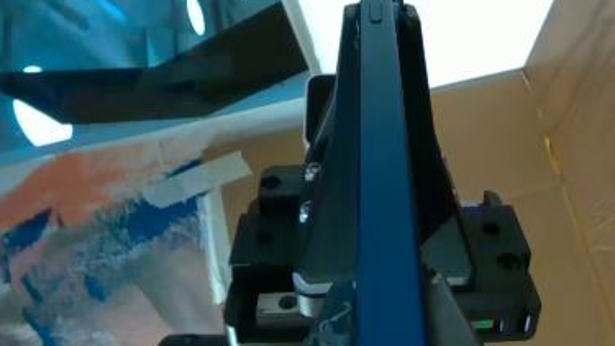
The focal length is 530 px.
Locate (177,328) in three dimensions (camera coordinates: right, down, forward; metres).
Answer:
(-0.189, 0.230, 0.846)

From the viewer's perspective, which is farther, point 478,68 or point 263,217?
point 478,68

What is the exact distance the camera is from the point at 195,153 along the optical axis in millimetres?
923

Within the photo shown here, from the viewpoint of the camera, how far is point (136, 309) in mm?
866

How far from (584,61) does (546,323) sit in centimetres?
41.6

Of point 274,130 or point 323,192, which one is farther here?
point 274,130

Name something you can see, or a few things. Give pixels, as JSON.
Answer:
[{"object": "phone", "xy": [379, 128]}]

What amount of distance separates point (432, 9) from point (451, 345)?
0.682 metres

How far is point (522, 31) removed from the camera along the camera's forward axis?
78.4cm

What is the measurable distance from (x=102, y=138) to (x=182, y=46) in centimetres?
28.5

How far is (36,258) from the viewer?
91.1cm

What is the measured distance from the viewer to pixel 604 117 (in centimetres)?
64.2

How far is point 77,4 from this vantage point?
0.644 metres

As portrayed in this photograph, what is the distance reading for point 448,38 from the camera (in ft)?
2.550

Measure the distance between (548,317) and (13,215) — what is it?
2.881ft

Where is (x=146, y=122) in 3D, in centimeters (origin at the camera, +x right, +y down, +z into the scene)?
(-27.2, -9.0, 95.1)

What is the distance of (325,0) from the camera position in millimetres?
645

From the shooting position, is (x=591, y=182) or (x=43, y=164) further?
(x=43, y=164)
